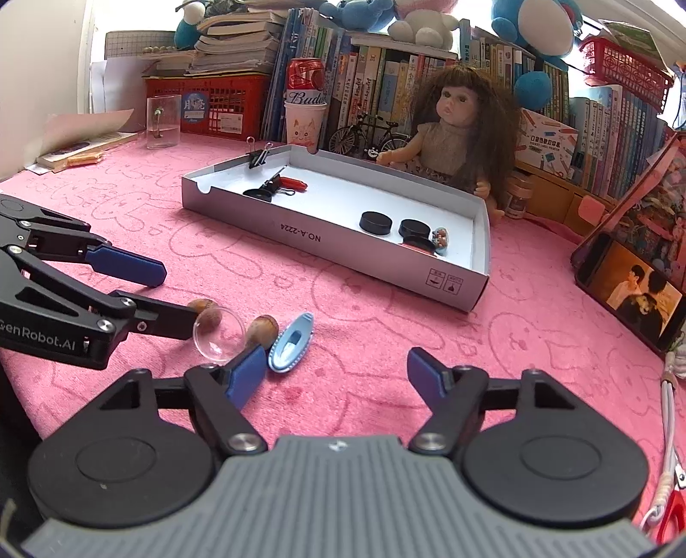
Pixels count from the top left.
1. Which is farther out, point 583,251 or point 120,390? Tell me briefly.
Point 583,251 is more distant.
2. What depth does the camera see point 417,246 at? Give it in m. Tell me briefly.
Estimated at 0.301 metres.
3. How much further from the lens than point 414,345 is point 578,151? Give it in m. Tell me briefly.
0.224 metres, approximately.
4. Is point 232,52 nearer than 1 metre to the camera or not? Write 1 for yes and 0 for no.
1
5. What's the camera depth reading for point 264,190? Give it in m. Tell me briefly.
Around 0.353 metres.
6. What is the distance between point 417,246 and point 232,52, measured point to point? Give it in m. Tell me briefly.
Around 0.573 metres.
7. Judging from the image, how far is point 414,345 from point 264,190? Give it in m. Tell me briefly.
Roughly 0.248 metres.
